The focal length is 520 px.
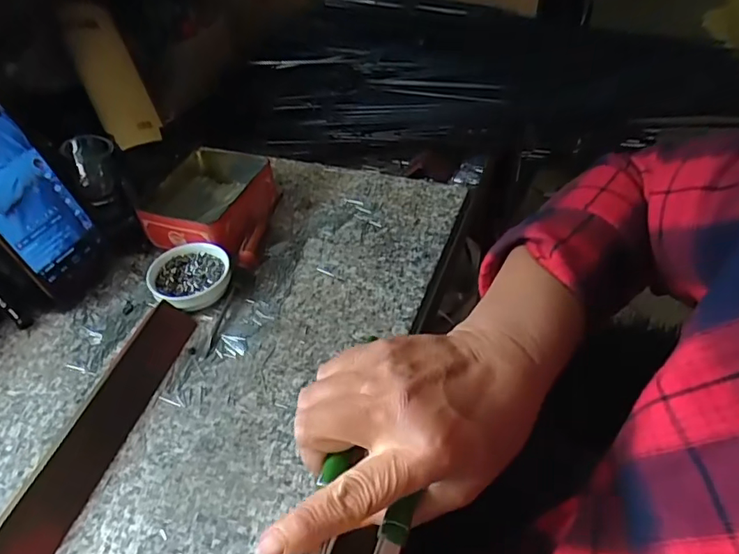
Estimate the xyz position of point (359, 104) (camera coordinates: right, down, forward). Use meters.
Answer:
(-0.015, -0.228, 0.685)

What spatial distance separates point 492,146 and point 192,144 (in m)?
0.390

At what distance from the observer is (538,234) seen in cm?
31.7

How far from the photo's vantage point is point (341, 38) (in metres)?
0.732

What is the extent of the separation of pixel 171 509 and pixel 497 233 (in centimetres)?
108.8

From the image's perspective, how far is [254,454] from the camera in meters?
0.347

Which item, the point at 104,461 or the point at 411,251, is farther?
the point at 411,251

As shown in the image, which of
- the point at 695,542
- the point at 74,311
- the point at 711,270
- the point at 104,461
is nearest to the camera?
the point at 695,542

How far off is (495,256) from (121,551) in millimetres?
301

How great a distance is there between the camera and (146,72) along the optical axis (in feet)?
2.330

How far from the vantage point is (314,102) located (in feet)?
2.339

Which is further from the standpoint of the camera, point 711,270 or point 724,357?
point 711,270

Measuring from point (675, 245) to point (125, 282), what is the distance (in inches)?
17.53

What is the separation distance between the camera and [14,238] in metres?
0.413

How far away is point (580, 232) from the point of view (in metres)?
0.325

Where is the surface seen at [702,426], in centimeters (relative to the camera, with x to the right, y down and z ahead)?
(14.0, 6.3, 23.2)

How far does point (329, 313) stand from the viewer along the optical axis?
44.2cm

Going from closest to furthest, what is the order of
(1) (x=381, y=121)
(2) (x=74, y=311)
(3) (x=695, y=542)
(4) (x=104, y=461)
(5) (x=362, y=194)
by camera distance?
1. (3) (x=695, y=542)
2. (4) (x=104, y=461)
3. (2) (x=74, y=311)
4. (5) (x=362, y=194)
5. (1) (x=381, y=121)

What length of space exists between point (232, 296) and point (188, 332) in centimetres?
5.0

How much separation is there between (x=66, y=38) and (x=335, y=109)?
1.164ft

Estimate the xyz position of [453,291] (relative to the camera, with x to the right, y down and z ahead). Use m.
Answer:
(0.147, 0.026, 0.938)

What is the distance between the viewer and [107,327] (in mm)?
437

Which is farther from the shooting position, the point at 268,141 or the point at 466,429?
the point at 268,141
